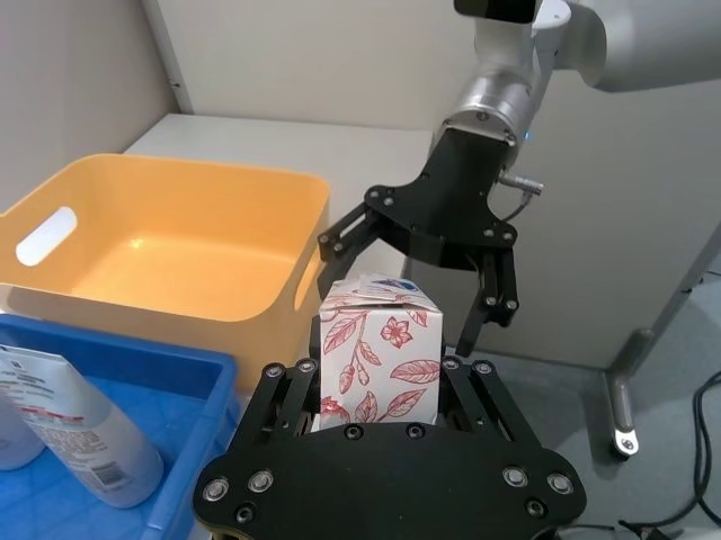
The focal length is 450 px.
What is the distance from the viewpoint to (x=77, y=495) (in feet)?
1.111

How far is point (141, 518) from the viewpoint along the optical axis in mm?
326

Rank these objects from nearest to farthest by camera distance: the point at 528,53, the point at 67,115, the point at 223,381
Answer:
the point at 528,53
the point at 223,381
the point at 67,115

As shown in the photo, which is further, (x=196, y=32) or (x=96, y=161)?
(x=196, y=32)

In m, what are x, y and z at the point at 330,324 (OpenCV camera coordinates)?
(-0.009, 0.017, 0.141)

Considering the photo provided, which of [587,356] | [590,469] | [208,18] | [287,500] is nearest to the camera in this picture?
[287,500]

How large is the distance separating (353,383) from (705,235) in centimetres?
90.2

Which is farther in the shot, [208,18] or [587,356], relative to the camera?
[587,356]

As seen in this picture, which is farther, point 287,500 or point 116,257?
point 116,257

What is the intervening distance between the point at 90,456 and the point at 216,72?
66.9 cm

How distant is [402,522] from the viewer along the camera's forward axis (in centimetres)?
9.5

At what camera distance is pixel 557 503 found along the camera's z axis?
0.320 ft

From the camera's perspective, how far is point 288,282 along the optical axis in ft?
1.147

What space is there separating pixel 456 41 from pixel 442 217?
52.2cm

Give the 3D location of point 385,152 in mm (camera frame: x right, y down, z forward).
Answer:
(42, -191, 713)

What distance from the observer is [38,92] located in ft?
1.864

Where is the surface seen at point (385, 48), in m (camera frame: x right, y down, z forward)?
(0.040, -0.341, 0.675)

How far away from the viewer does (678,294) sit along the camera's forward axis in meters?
0.885

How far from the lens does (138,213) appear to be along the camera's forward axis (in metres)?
0.522

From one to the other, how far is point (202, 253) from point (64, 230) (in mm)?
197

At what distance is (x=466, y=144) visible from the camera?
27.8 centimetres

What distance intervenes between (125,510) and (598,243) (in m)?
0.847

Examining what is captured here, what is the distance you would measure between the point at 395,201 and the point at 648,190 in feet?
2.287
